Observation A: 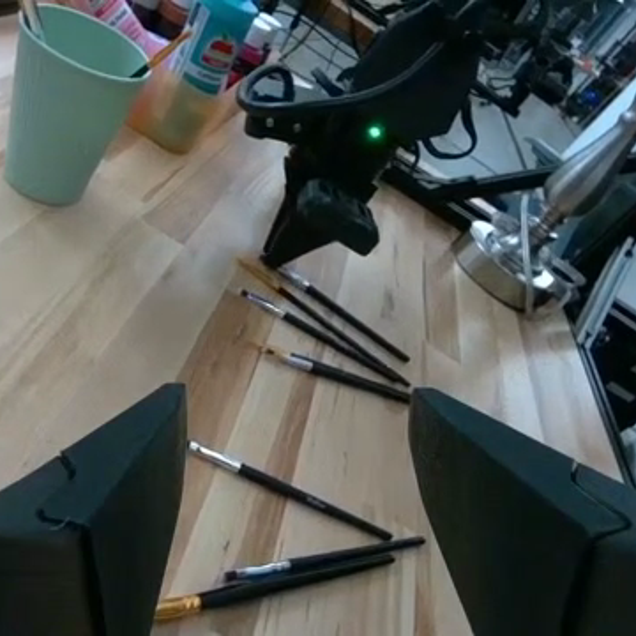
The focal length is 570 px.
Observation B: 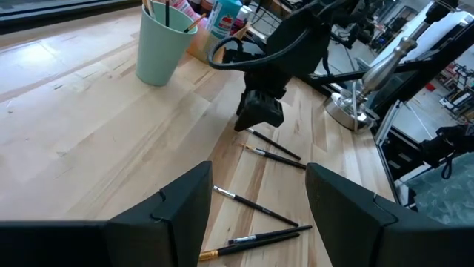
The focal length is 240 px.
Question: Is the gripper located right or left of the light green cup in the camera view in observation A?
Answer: Right

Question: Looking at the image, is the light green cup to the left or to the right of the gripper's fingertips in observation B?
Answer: Left

